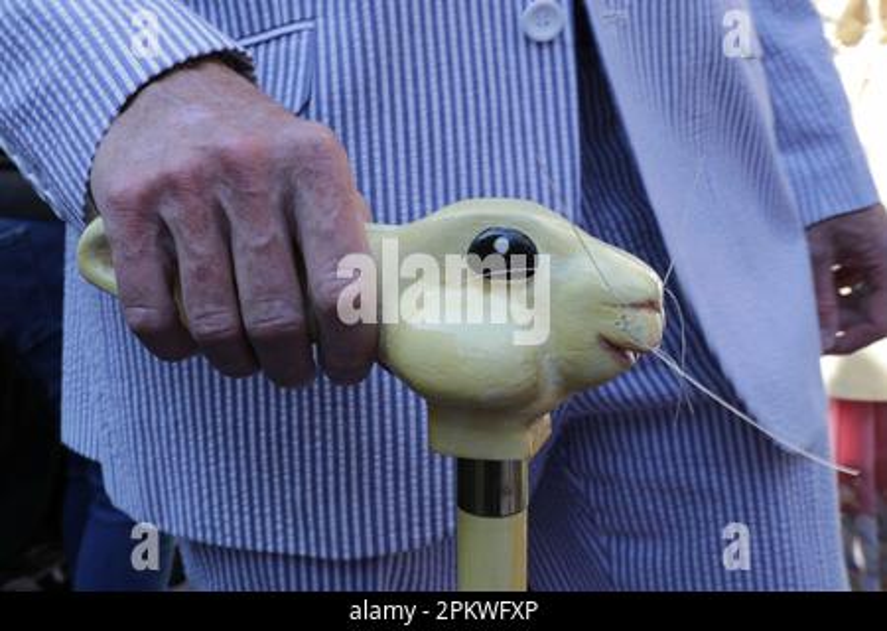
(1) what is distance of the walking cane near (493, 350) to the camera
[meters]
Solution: 0.447m.
